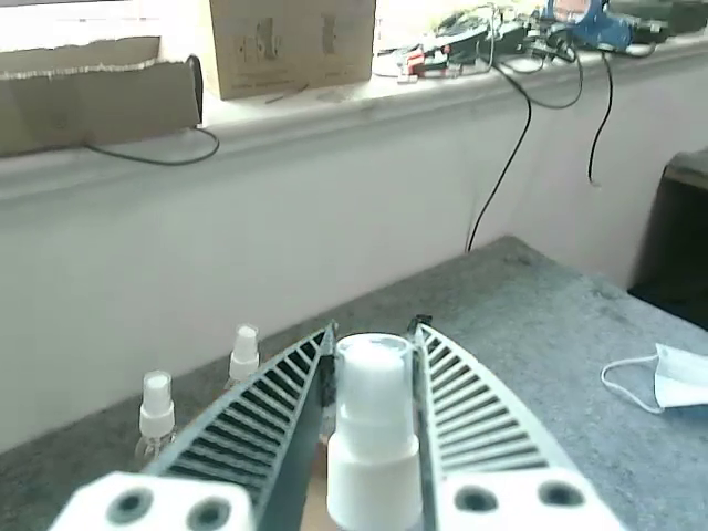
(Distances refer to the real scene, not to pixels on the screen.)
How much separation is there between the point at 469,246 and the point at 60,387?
0.59m

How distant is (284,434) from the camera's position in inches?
3.84

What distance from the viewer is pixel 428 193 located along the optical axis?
696 millimetres

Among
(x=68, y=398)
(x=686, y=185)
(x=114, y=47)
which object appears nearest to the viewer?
(x=114, y=47)

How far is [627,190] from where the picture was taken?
3.377 ft

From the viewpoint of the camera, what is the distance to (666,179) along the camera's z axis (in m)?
1.11

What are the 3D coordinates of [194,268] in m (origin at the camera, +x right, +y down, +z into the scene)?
(-0.165, 0.005, 0.517)

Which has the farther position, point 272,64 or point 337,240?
point 337,240

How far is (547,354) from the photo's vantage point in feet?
1.99

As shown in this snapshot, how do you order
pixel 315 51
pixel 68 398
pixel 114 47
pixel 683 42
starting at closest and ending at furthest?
pixel 114 47 < pixel 68 398 < pixel 315 51 < pixel 683 42

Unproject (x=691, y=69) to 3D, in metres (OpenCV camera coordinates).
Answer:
(0.661, -0.380, 0.971)

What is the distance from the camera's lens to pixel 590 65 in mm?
766

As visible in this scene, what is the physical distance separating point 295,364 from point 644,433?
506 mm

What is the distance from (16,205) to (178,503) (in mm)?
412

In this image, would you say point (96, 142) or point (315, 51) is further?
point (315, 51)

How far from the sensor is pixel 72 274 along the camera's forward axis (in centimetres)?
44.6

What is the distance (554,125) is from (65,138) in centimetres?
68.6

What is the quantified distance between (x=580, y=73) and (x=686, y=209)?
60.1 cm

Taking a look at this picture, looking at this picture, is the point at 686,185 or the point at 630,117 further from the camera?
the point at 686,185

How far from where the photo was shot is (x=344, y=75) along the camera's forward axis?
0.56 metres

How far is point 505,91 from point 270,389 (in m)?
0.67

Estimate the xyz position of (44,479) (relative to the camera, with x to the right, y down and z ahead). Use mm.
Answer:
(-280, 196, 453)

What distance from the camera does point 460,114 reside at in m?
0.68
